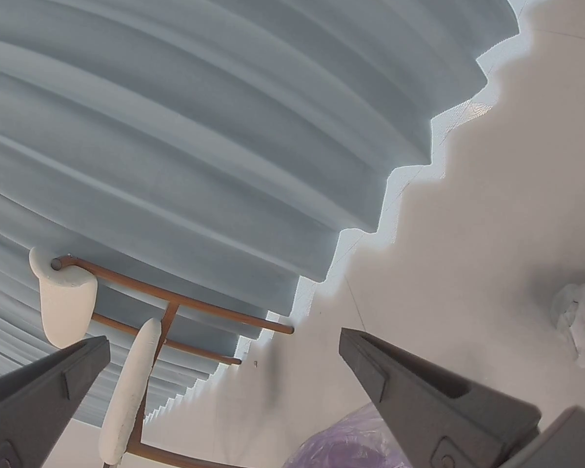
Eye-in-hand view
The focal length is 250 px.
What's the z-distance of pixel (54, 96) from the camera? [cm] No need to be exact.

approximately 36 cm

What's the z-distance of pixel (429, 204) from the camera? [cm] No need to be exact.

approximately 58 cm

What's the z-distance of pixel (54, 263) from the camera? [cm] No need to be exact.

approximately 40 cm

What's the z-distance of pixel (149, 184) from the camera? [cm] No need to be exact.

approximately 49 cm

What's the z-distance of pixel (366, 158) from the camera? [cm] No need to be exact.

approximately 62 cm

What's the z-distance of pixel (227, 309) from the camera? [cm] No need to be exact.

approximately 71 cm

